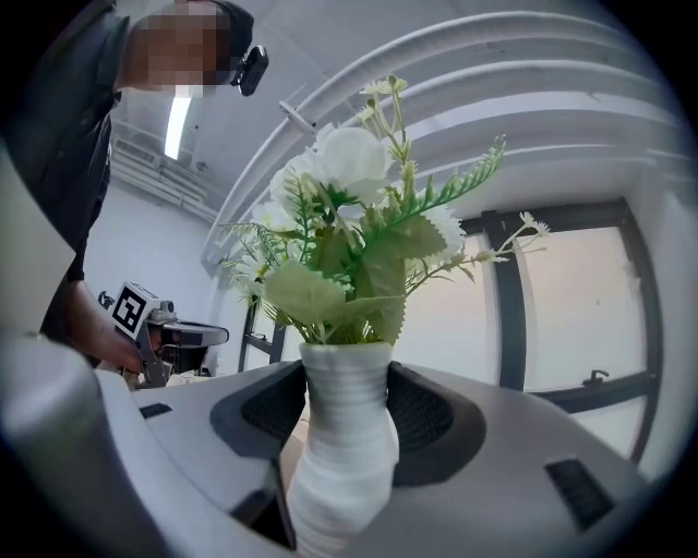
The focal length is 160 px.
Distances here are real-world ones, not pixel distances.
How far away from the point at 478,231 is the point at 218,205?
3.411m

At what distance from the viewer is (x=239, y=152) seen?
1.634 metres

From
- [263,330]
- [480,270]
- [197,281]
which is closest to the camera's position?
[480,270]

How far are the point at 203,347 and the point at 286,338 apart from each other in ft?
4.382

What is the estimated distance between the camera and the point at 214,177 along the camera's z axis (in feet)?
6.432

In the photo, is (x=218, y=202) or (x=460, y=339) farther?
(x=218, y=202)

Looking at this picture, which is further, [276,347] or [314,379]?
[276,347]

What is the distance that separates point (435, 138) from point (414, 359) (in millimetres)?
1055

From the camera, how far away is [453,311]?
2.338 ft

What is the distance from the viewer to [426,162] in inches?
26.22

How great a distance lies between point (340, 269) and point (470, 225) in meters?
0.941

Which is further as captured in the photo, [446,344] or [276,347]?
[276,347]

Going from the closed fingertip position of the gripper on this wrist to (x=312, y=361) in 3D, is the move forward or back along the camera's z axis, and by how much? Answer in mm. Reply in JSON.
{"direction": "back", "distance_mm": 25}

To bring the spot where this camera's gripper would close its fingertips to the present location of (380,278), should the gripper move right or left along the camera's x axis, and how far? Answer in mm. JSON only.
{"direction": "right", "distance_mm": 23}

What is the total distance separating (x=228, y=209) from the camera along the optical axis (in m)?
1.122

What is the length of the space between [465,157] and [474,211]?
0.873 feet

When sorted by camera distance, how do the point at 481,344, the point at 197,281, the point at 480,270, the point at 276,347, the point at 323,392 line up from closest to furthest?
the point at 323,392 < the point at 481,344 < the point at 480,270 < the point at 276,347 < the point at 197,281

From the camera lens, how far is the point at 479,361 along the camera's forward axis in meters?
0.574

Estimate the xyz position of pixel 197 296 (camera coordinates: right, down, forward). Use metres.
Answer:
(-2.412, 0.266, 2.103)

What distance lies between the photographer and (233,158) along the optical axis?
1717 mm

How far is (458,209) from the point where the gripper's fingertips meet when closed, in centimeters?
88.8

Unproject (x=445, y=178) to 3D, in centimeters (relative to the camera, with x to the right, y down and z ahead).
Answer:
(40.3, -42.5, 56.2)

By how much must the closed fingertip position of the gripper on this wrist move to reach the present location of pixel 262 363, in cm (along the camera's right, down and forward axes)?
(-90.8, 83.3, 142.9)

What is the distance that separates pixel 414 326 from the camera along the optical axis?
805mm

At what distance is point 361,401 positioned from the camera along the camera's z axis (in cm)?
7.7

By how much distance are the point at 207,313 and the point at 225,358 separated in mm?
830

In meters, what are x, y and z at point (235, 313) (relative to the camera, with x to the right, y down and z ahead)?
(-1.461, 0.426, 1.869)
